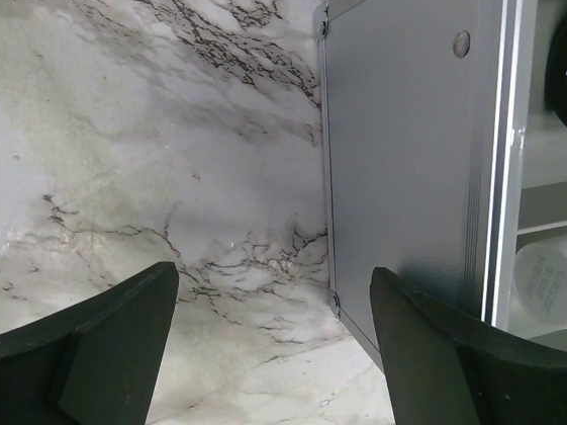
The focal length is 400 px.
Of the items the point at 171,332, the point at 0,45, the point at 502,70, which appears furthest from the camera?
the point at 171,332

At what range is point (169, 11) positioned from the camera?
0.568 ft

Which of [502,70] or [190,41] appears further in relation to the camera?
[190,41]

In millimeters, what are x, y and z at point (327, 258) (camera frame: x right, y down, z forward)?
(25, 26, 221)

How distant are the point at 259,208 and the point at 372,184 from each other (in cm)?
6.1

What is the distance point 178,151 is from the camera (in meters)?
0.187

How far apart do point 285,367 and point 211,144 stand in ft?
0.442

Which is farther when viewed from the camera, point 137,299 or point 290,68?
point 290,68

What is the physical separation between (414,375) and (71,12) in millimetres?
183

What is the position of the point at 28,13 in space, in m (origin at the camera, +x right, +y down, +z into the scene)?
(-0.102, -0.079, 0.160)

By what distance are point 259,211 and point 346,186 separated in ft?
0.150

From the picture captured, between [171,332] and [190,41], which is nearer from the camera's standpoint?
[190,41]

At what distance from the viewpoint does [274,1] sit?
183mm

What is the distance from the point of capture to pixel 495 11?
101 millimetres

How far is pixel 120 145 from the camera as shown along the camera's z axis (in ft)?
0.590

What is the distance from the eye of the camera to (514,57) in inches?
3.91

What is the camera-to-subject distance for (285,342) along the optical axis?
0.225 metres

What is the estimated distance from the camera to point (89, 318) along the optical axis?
91mm

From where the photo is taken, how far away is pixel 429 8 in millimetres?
123

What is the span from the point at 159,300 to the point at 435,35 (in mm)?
121

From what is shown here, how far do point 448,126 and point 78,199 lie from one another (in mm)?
157

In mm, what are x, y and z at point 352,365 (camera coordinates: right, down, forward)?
(43, 95, 242)

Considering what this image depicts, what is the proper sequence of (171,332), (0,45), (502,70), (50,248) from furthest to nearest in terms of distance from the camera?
(171,332)
(50,248)
(0,45)
(502,70)
